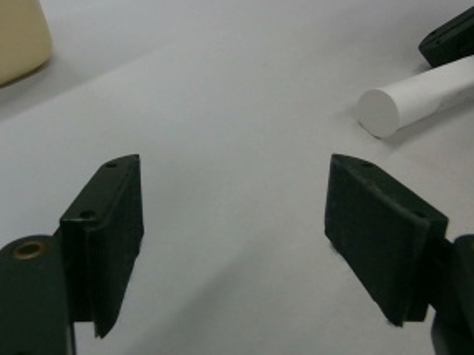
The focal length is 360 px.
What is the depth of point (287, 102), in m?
0.221
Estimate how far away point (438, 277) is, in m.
0.069
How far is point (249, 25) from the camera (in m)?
0.286
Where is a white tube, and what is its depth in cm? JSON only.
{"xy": [395, 105], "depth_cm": 18.4}
